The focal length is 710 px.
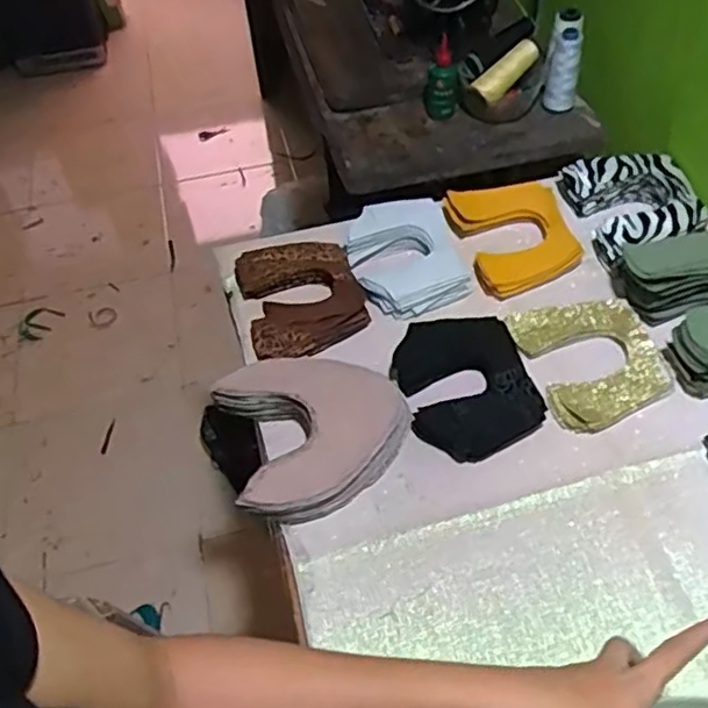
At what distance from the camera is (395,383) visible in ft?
2.477

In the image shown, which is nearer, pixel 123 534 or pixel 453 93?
pixel 453 93

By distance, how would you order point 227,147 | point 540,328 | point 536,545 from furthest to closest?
point 227,147, point 540,328, point 536,545

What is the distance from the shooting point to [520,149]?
1038 mm

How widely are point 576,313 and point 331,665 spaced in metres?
0.532

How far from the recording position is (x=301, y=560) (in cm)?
64.5

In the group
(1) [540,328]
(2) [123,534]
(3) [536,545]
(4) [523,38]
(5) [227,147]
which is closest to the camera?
(3) [536,545]

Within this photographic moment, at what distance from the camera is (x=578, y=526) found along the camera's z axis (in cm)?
65.2

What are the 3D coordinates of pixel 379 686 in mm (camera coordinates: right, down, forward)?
(14, 180, 385)

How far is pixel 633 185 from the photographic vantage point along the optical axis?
2.943 feet

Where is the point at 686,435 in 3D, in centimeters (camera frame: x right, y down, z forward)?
(32.6, 8.0, 70.1)

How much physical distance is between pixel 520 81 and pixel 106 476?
1208mm

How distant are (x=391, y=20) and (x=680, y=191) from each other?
0.604m

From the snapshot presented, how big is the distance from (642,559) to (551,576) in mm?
82

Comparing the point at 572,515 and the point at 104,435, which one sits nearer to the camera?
the point at 572,515

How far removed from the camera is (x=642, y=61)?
104.1 cm

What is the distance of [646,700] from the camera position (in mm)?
409

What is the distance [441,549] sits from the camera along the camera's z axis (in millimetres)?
647

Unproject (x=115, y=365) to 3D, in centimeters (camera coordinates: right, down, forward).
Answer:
(-61.5, 3.0, 183.7)

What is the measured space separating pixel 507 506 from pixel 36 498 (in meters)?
1.318

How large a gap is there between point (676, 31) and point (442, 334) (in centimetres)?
56.2

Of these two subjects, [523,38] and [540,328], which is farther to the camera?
[523,38]

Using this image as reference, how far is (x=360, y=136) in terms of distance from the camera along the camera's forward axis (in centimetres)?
103.7
